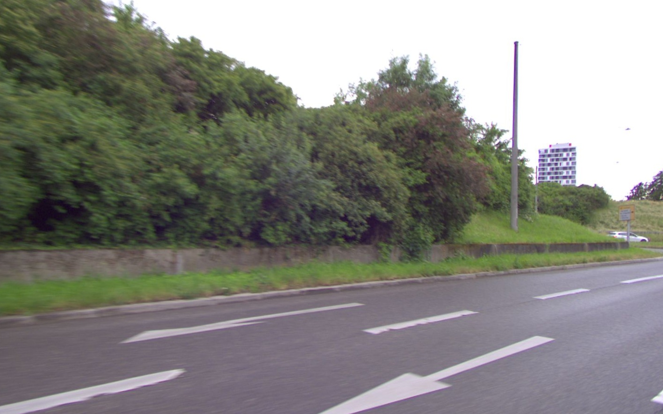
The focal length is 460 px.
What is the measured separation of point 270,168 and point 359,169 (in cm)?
352

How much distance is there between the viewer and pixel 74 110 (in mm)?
9990

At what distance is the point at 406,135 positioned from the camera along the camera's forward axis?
56.5 feet

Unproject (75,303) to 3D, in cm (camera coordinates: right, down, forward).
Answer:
(-411, 148, 700)

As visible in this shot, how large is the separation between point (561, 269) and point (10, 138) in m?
18.7

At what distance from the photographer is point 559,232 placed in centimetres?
2952

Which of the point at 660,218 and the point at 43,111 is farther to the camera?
the point at 660,218

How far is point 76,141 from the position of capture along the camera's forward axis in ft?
29.3

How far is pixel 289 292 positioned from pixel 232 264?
2254 millimetres

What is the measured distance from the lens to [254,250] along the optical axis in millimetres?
12039

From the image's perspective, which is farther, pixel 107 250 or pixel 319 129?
pixel 319 129

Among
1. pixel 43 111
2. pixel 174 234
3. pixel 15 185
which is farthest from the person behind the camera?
pixel 174 234

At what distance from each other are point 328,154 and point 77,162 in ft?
25.7

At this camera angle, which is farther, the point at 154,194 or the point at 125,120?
the point at 125,120

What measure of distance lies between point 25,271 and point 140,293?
2403 mm

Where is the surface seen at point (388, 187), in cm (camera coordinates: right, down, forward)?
(179, -60, 1513)

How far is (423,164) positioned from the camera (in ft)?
55.3

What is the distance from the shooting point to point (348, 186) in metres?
14.4

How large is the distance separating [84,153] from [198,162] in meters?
3.09

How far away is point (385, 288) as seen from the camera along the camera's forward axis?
11849 millimetres

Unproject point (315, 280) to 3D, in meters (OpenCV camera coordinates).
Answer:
(-0.39, 1.67, 10.87)

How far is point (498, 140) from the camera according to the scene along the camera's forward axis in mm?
34749

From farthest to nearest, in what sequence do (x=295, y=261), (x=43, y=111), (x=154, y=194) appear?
(x=295, y=261) → (x=154, y=194) → (x=43, y=111)
